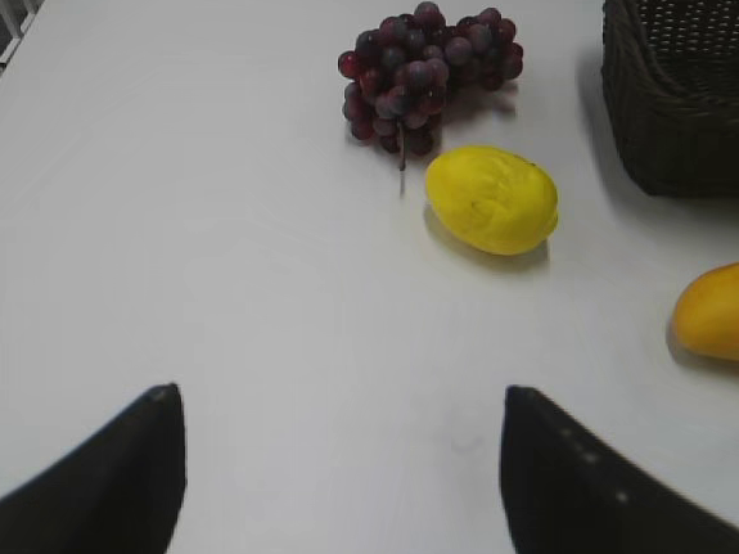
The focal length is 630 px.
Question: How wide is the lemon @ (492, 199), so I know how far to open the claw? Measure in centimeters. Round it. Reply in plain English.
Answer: Side to side, the width of the lemon @ (492, 199) is about 9 centimeters.

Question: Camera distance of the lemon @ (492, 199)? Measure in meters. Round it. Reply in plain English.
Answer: The z-distance from the camera to the lemon @ (492, 199) is 0.38 meters.

